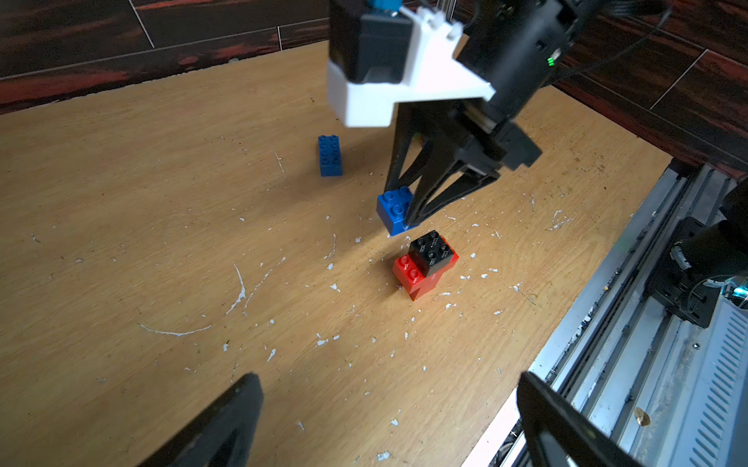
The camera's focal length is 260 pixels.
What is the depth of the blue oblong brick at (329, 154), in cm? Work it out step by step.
True span ≈ 6.4 cm
Edges: (328, 136), (331, 176)
Apparent span = √((331 - 328)² + (176 - 136)²) = 40 px
Distance from the camera = focal length × true span / apparent span = 260 × 6.4 / 40 = 41.6 cm
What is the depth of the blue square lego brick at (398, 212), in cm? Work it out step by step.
True span ≈ 3.6 cm
Edges: (389, 191), (407, 230)
Apparent span = √((407 - 389)² + (230 - 191)²) = 43 px
Distance from the camera = focal length × true span / apparent span = 260 × 3.6 / 43 = 21.8 cm
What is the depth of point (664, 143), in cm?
55.8
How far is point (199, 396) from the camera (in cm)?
23.4
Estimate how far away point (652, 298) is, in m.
0.351
